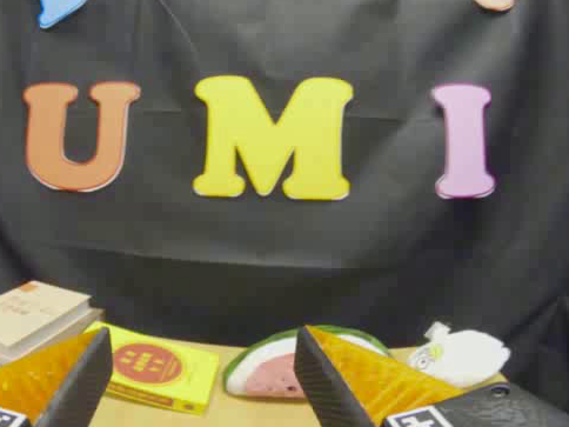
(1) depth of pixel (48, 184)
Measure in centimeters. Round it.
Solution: Around 82 cm.
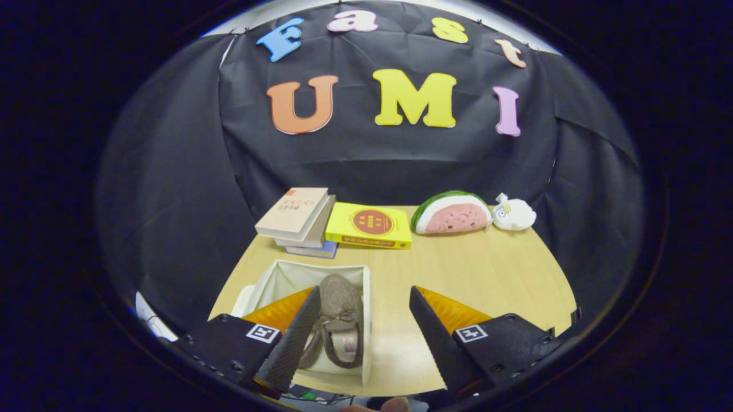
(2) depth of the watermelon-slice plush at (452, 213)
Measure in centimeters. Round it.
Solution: Around 57 cm.
